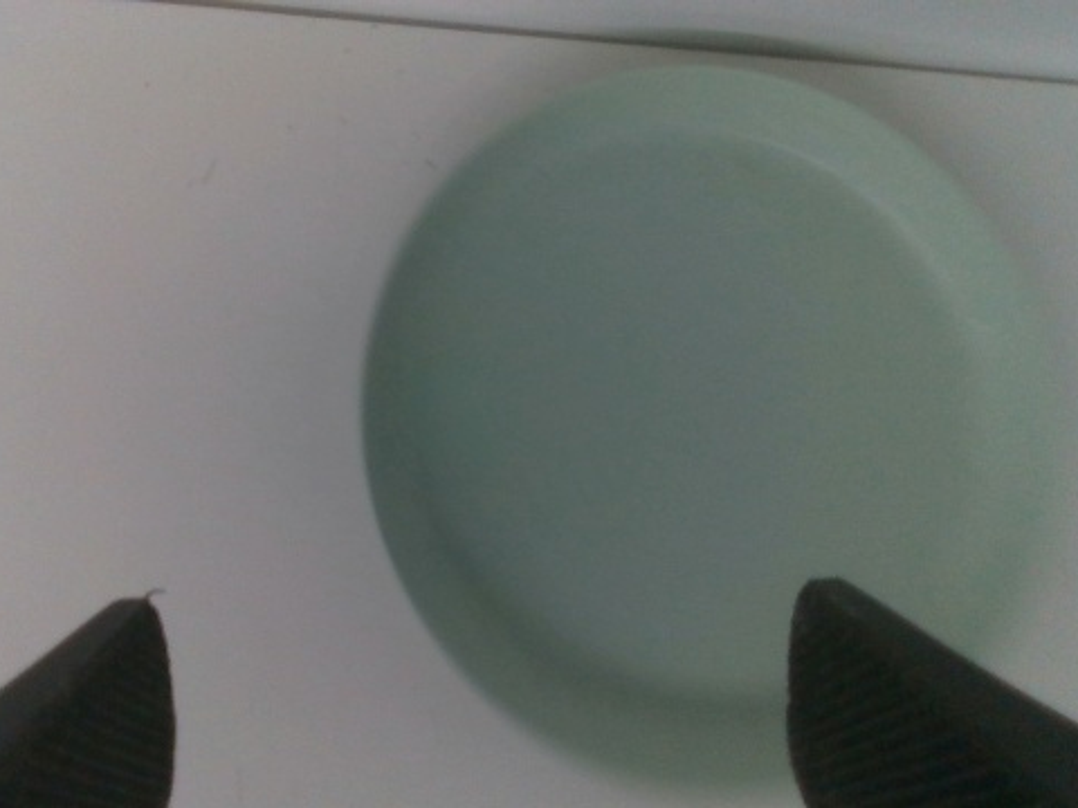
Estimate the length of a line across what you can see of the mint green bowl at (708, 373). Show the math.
Physical size ≈ 20.1 cm
Edges: (417, 605), (985, 222)
Apparent size = √((985 - 417)² + (605 - 222)²) = 685 px
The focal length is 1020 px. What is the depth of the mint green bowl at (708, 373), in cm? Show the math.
Depth = focal length · physical size / apparent size = 1020 · 20.1 / 685 = 29.9 cm
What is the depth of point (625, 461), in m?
0.29
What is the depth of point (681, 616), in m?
0.29
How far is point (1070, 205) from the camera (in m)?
0.31
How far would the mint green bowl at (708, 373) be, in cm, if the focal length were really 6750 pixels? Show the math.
Depth = focal length · physical size / apparent size = 6750 · 20.1 / 685 = 198.1 cm
